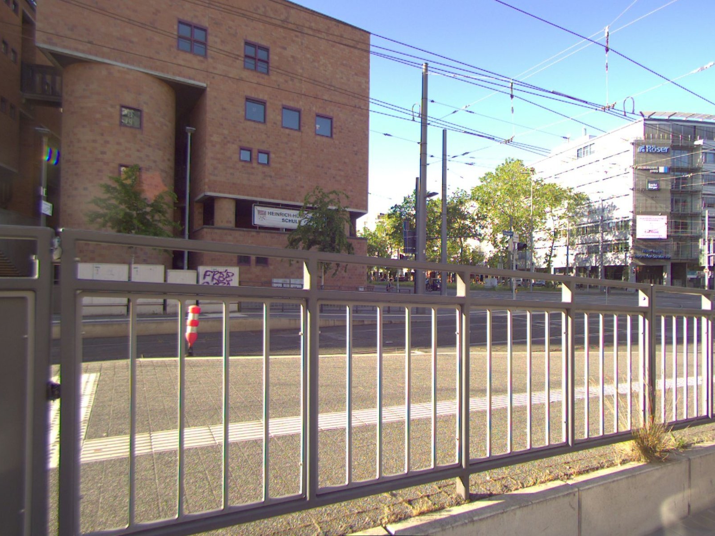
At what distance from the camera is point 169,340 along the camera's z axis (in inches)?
356

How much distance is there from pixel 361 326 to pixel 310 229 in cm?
1657

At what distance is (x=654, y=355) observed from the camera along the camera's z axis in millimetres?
6658

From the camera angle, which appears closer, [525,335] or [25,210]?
[525,335]

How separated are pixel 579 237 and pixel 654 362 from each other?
7648cm

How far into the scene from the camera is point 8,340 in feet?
29.5

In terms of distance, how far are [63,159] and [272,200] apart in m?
12.1

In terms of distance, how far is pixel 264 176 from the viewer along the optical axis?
3058 cm

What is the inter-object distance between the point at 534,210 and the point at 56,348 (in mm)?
61241

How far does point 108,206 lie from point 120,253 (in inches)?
225

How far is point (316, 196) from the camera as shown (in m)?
26.5

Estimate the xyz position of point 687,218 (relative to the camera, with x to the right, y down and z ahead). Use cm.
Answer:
(5069, -732, 6473)

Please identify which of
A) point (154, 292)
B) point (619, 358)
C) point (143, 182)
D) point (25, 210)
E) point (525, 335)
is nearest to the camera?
point (619, 358)

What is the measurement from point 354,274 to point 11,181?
2682cm

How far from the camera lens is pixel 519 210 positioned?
207ft

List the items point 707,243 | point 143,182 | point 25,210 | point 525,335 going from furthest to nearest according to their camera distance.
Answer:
point 707,243
point 25,210
point 143,182
point 525,335

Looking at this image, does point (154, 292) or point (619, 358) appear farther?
point (154, 292)

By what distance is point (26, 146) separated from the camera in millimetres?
35461

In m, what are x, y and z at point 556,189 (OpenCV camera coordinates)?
(27.91, -10.59, 60.11)

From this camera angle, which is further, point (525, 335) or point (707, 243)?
point (707, 243)

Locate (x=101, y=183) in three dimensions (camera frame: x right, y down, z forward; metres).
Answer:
(-11.74, -3.71, 21.04)

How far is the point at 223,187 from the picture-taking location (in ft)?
95.7

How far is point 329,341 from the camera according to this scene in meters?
9.11
